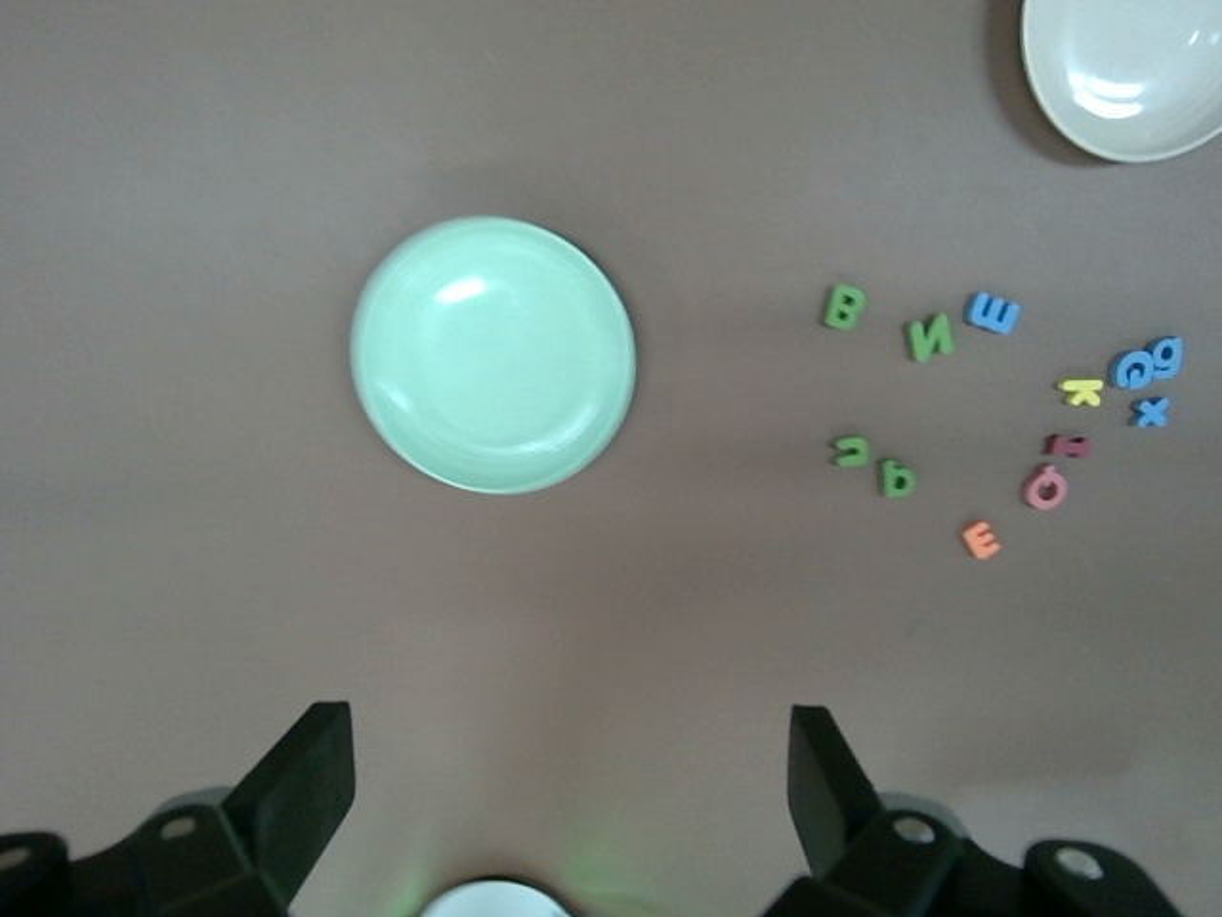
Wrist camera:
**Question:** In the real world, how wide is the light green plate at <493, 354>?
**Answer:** The physical width of the light green plate at <493, 354> comes out to 8.0 inches.

